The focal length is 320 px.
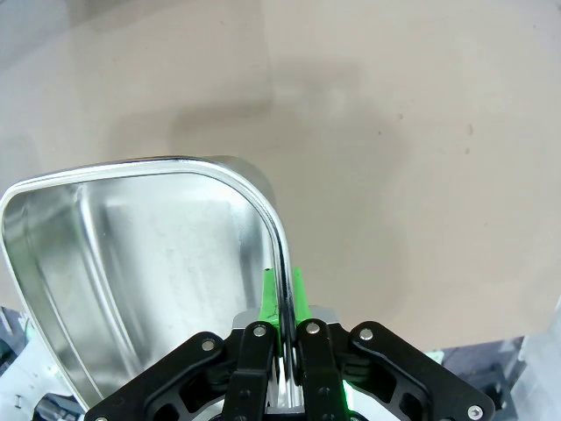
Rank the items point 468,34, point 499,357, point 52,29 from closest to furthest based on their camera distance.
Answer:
1. point 468,34
2. point 52,29
3. point 499,357

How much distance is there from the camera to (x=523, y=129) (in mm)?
270

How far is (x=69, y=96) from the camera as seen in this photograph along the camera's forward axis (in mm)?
296

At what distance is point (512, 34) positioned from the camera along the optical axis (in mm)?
235

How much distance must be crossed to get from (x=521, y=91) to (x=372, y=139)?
0.188m

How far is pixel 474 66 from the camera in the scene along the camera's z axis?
0.255 meters

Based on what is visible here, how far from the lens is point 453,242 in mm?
323

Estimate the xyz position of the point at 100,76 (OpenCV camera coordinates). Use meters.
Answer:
(-0.199, -0.154, 0.287)

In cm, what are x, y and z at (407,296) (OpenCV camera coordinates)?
(15.1, 9.4, 35.1)

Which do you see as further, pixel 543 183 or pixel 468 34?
pixel 543 183

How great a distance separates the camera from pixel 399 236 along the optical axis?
32.6 centimetres

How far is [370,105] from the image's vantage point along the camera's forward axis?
282 millimetres

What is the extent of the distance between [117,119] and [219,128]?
120 millimetres

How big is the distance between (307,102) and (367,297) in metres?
0.228

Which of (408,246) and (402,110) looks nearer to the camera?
(402,110)

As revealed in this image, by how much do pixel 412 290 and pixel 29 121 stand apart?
530 millimetres

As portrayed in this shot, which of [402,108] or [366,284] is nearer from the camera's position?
[402,108]

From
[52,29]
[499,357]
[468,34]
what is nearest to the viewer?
[468,34]

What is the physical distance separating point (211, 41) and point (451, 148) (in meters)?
0.262

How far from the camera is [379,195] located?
1.025 ft

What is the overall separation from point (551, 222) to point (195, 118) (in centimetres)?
44.7

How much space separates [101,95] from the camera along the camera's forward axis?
29.4 centimetres

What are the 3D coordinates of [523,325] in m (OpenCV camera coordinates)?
(0.366, 0.164, 0.359)
